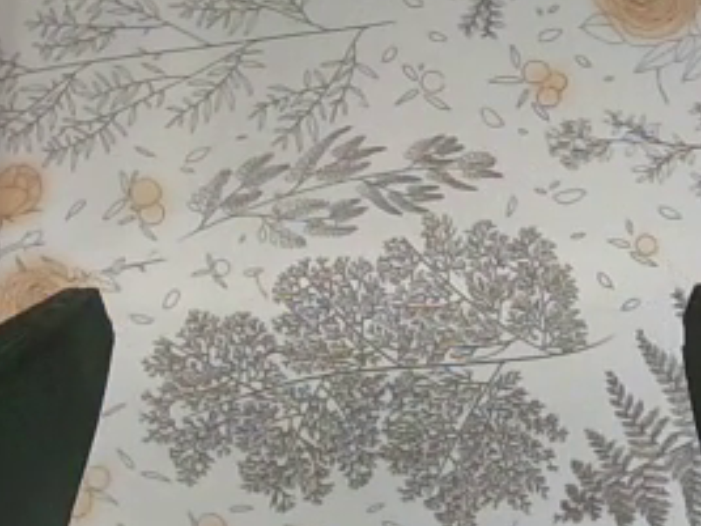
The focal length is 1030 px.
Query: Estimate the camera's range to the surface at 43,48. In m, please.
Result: That's 0.355 m.
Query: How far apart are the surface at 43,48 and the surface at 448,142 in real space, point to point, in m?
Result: Just about 0.144 m.
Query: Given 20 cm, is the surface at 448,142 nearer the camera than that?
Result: no
